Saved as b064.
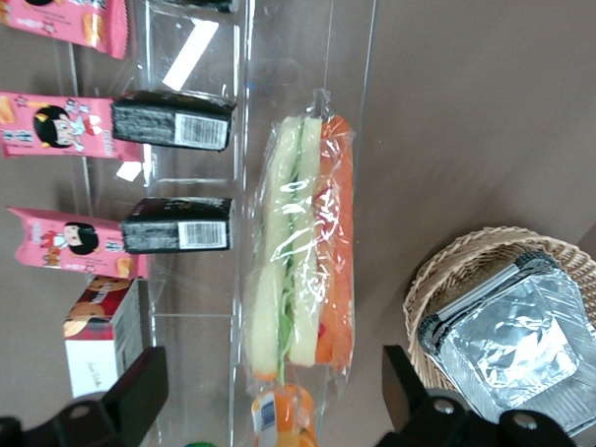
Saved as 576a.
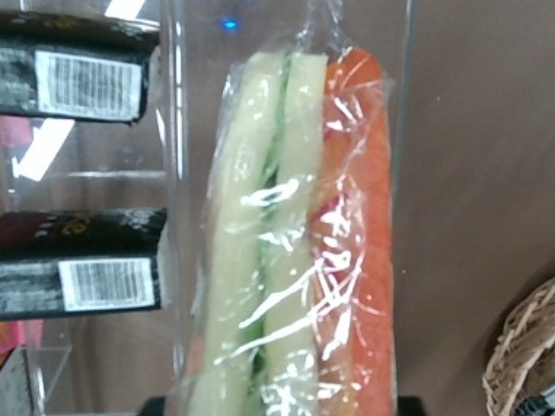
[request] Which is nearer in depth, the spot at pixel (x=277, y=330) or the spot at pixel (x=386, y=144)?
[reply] the spot at pixel (x=277, y=330)
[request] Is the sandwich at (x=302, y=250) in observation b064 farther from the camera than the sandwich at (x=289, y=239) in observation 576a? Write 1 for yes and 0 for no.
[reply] 1
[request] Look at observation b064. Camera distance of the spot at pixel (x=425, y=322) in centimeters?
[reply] 40.3 centimeters
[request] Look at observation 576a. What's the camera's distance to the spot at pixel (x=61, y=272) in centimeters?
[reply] 20.9 centimeters
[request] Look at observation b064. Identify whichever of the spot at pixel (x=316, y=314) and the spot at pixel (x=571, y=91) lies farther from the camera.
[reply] the spot at pixel (x=571, y=91)
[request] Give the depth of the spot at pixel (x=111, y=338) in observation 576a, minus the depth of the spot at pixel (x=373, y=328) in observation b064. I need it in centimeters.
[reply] -10.1 centimeters
